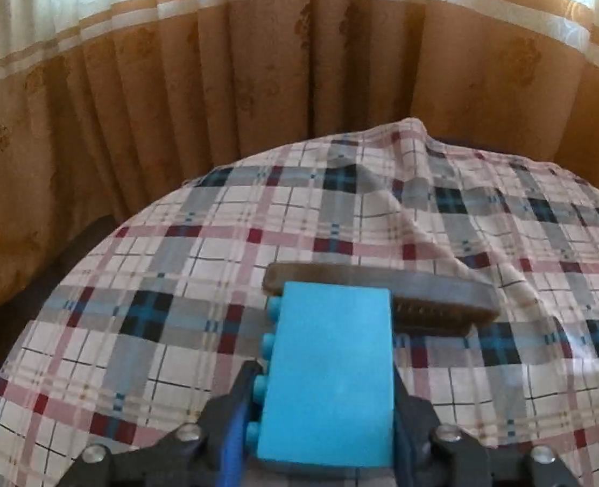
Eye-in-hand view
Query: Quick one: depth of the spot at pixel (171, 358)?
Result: 12.3 centimetres.
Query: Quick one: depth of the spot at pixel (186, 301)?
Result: 14.2 centimetres.
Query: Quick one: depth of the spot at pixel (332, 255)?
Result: 16.6 centimetres.
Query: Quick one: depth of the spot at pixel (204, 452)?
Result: 6.8 centimetres.
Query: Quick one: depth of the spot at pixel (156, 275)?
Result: 15.1 centimetres.
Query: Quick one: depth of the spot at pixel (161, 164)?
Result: 75.8 centimetres.
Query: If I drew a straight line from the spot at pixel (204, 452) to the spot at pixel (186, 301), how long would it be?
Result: 8.3 centimetres.
